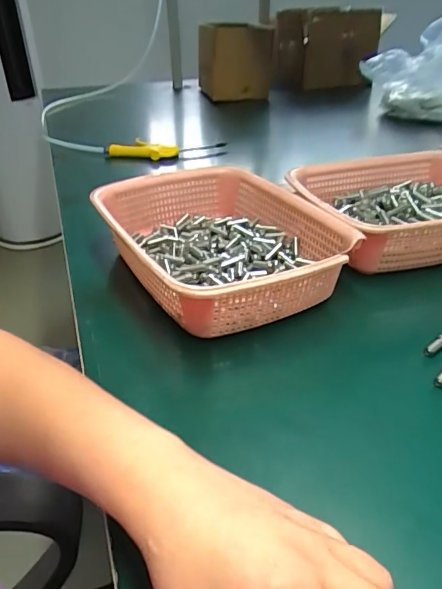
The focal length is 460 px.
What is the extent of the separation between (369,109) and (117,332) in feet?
3.53

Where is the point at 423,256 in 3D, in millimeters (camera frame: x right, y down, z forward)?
(233, -44, 534)

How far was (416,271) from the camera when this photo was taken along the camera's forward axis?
547 mm

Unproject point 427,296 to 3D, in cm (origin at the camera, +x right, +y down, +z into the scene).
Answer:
(22.4, 0.2, 50.4)

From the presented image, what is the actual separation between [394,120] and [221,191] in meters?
0.79

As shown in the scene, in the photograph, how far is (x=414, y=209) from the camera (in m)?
0.57

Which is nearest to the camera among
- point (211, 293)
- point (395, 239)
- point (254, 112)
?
point (211, 293)

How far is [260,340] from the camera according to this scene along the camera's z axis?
45.1cm

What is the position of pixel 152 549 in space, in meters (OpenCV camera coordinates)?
(-0.032, 0.118, 0.211)

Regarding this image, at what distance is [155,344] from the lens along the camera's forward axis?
45.5cm

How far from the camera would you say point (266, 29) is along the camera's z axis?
1309mm

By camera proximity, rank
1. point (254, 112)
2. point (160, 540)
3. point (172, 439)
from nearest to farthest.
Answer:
point (160, 540)
point (172, 439)
point (254, 112)

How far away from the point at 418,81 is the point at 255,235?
0.90 metres

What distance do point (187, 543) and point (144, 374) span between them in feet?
0.77

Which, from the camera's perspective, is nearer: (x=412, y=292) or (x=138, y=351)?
(x=138, y=351)

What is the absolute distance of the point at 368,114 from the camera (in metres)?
1.25

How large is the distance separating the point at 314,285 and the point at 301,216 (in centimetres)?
12.7

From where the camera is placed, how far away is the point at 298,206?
0.55m

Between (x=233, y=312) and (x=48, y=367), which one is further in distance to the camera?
(x=233, y=312)

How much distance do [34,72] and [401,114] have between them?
1.49 m

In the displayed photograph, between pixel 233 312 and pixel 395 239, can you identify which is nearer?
pixel 233 312

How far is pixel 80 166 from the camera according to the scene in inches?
40.81

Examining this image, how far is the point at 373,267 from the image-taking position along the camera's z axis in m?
0.53
